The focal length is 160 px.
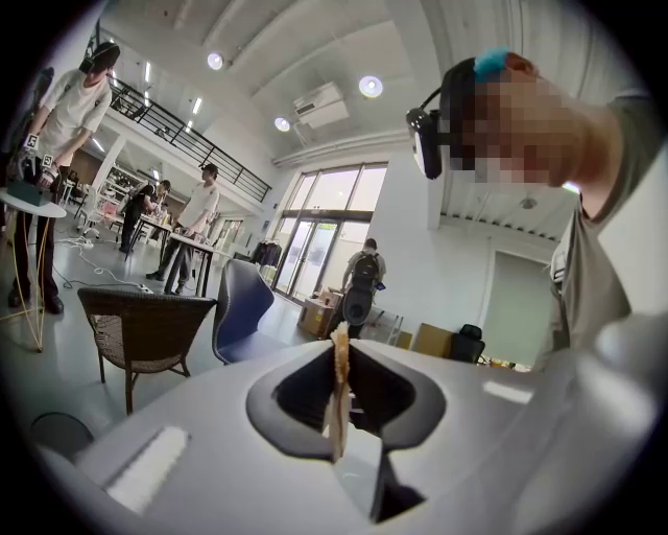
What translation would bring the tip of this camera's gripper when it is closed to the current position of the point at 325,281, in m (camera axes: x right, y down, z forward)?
(-0.332, 0.313, 3.641)

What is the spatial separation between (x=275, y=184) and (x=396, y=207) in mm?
4924

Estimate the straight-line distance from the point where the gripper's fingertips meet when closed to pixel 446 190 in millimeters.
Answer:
2654

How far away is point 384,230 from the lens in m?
3.06

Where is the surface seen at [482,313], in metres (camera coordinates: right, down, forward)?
(2.268, 0.753, 1.922)

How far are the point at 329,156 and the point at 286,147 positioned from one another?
7.565 feet

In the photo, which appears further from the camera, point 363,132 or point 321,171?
point 321,171

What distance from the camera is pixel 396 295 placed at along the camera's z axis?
266.5 cm

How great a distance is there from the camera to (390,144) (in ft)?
11.43

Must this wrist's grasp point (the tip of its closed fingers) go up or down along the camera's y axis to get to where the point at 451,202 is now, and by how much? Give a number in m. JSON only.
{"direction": "up", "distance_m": 1.071}

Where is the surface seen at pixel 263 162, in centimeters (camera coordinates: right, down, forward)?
(-287.1, -397.3, 507.1)

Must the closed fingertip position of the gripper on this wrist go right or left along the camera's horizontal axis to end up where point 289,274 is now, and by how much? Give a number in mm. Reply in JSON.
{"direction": "left", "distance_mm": 1392}

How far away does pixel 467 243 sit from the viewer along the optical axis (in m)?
2.28

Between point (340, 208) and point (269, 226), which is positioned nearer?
point (340, 208)

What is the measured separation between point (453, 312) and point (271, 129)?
24.885 ft

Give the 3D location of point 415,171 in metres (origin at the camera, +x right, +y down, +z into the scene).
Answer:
(1.728, -2.119, 3.030)

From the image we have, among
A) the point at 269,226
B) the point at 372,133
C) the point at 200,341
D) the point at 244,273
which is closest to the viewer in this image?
the point at 244,273

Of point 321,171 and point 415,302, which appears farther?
point 321,171

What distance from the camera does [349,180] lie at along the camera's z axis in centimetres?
429.0

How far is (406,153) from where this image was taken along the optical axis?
3.27 metres

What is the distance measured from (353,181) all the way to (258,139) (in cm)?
407.2

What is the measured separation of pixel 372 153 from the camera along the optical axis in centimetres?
379.7

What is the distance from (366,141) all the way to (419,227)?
2912 millimetres

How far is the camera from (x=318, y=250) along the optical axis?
13.473 ft

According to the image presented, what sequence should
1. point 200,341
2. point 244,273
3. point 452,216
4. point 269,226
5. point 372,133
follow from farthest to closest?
1. point 269,226
2. point 372,133
3. point 452,216
4. point 200,341
5. point 244,273

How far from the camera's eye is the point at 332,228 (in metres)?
4.08

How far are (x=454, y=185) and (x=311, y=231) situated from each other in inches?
138.55
